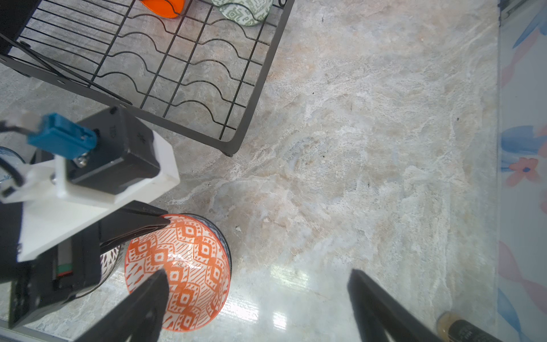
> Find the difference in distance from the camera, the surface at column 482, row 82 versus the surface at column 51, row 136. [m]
0.249
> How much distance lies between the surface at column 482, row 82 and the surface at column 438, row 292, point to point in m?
0.327
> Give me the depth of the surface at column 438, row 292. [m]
0.268
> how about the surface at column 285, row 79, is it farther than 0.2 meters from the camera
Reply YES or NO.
YES.
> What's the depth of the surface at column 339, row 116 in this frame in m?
0.310
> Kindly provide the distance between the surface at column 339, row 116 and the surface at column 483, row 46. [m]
0.286
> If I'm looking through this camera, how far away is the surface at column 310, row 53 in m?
0.328
